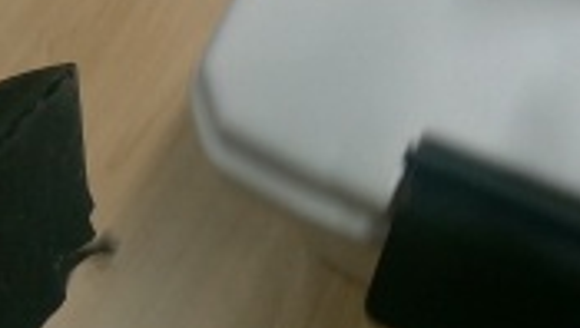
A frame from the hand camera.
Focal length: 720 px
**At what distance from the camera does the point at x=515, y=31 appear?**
~14.9 cm

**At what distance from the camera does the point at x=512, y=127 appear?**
~14.3 cm

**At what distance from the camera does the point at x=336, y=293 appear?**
~28.2 cm

